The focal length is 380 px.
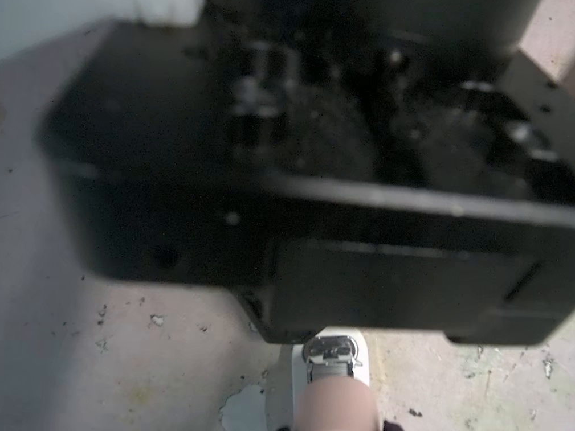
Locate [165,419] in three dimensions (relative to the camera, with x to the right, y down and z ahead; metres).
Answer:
(-0.043, 0.069, 0.146)

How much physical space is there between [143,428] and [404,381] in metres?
0.097

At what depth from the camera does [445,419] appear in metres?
0.139

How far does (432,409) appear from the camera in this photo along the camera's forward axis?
0.459ft

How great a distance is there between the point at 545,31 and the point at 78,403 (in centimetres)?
22.3

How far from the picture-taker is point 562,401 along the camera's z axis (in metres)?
0.136

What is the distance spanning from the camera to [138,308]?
0.149 meters

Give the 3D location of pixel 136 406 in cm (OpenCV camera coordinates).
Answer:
(-5.3, 6.5, 14.7)

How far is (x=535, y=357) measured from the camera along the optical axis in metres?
0.138

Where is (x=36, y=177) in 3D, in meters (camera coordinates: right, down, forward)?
(-0.090, -0.013, 0.155)

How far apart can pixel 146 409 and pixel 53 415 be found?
3.2 centimetres

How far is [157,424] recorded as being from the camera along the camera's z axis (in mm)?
146

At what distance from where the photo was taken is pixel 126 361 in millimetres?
149

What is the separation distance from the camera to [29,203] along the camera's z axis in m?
0.155

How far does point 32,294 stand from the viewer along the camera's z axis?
0.152 metres

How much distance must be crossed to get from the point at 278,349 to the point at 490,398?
0.274 feet
